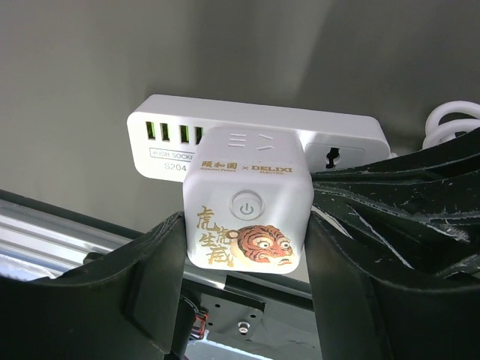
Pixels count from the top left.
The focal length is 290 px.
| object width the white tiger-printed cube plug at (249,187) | 6 centimetres |
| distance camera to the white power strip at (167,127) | 18 centimetres |
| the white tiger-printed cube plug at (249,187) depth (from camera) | 12 centimetres |
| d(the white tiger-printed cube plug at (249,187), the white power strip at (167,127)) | 8 centimetres |
